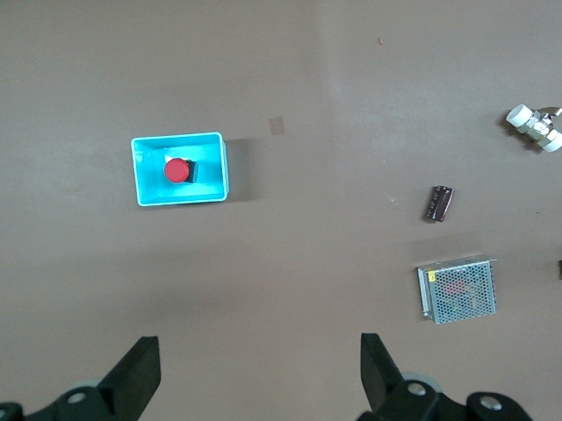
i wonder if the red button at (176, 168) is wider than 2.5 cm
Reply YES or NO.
YES
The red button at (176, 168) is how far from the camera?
It's 0.534 m away.
